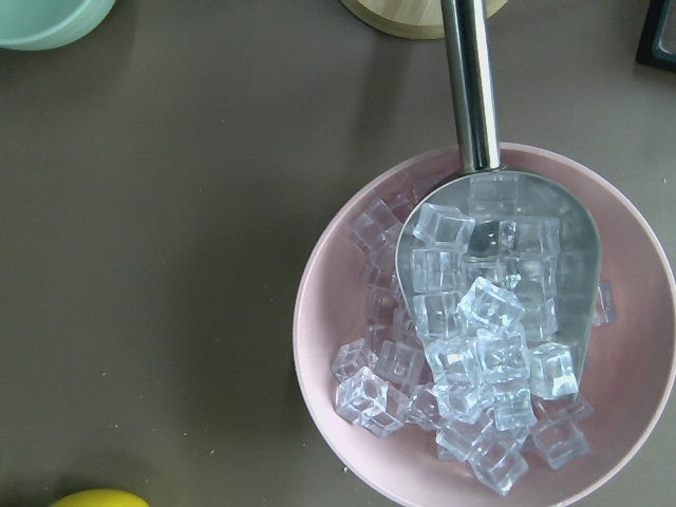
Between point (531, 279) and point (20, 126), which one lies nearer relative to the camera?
point (531, 279)

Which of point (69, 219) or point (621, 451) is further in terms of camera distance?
point (69, 219)

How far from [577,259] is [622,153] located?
0.14 meters

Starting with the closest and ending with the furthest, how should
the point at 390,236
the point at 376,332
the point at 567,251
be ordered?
the point at 567,251 < the point at 390,236 < the point at 376,332

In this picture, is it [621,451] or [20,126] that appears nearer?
[621,451]

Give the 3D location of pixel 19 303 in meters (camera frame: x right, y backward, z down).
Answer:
(-0.235, -0.358, 0.038)

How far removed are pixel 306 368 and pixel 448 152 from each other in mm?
136

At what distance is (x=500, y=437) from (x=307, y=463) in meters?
0.15

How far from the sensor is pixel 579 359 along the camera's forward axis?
10.13 inches

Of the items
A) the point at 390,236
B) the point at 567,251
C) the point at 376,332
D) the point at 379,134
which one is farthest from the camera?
the point at 379,134

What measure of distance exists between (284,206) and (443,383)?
0.538ft

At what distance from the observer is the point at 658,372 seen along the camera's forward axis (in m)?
0.26

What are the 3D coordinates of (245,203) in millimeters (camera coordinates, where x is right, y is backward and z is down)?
(-67, -350, -35)

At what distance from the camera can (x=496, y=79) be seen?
1.119ft

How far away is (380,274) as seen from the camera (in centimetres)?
31.8

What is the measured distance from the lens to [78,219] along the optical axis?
0.35 meters

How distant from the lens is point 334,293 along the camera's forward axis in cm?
30.0

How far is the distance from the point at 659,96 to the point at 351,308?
0.26 m

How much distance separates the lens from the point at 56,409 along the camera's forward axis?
0.36 metres

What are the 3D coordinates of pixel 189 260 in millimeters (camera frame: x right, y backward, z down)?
(-108, -353, 6)

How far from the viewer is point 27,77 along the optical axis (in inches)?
13.72

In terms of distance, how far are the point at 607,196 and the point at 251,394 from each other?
264mm

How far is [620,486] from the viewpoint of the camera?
353mm
